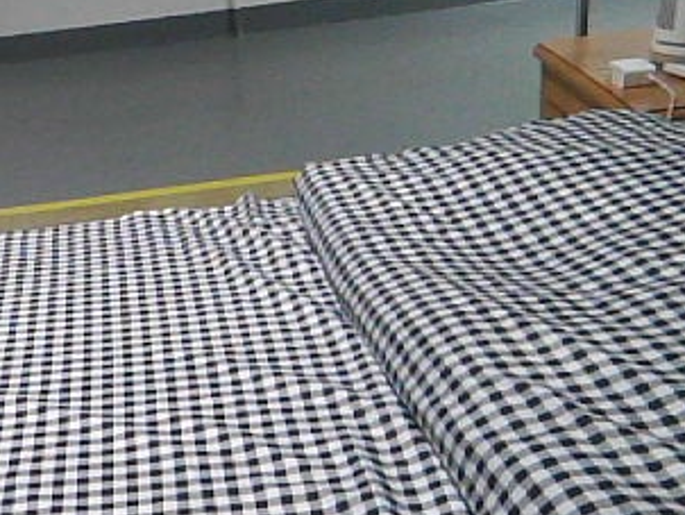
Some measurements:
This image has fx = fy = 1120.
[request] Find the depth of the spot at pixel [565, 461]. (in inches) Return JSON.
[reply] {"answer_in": 31.5}
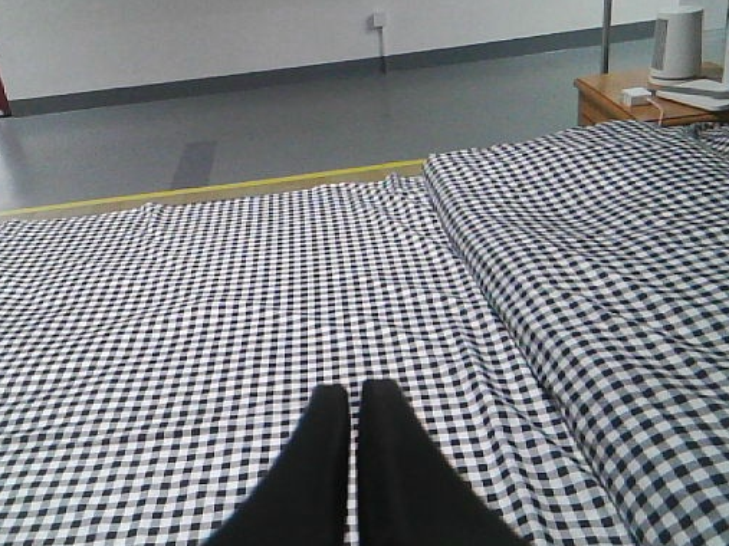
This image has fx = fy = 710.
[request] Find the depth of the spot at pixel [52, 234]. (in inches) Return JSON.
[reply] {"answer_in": 56.4}
